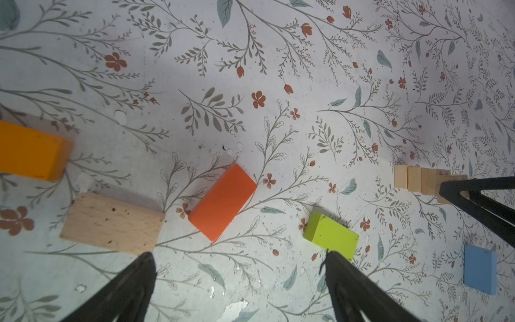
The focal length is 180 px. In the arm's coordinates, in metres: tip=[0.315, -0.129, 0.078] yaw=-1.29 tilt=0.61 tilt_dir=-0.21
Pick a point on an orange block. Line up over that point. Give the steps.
Orange block: pixel (215, 211)
Going straight down, the gripper lands at: (218, 228)
Gap right in the picture ≈ -0.003 m
Gap up in the picture ≈ 0.012 m
Picture right, in the arm's axes = (cos(yaw), sin(yaw)) = (cos(-1.29), sin(-1.29)) = (0.277, -0.961)
Picture up, in the arm's axes = (-sin(yaw), cos(yaw)) = (0.961, 0.277)
Move = gap right × picture right + gap up × picture up = -0.003 × (0.277, -0.961) + 0.012 × (0.961, 0.277) = (0.011, 0.006) m
Goal = tip + move = (0.315, -0.129) + (0.011, 0.006) = (0.326, -0.123) m
Length of the move = √(0.011² + 0.006²) = 0.013 m
Already lined up (within 0.02 m)? 0.013 < 0.02, so yes
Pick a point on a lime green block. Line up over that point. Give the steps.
Lime green block: pixel (324, 233)
Going straight down, the gripper lands at: (218, 228)
Gap right in the picture ≈ 0.113 m
Gap up in the picture ≈ -0.017 m
Picture right, in the arm's axes = (cos(yaw), sin(yaw)) = (cos(-1.29), sin(-1.29)) = (0.277, -0.961)
Picture up, in the arm's axes = (-sin(yaw), cos(yaw)) = (0.961, 0.277)
Move = gap right × picture right + gap up × picture up = 0.113 × (0.277, -0.961) + (-0.017) × (0.961, 0.277) = (0.015, -0.113) m
Goal = tip + move = (0.315, -0.129) + (0.015, -0.113) = (0.330, -0.242) m
Length of the move = √(0.015² + (-0.113)²) = 0.114 m
Already lined up (within 0.02 m)? 0.114 ≥ 0.02, so no
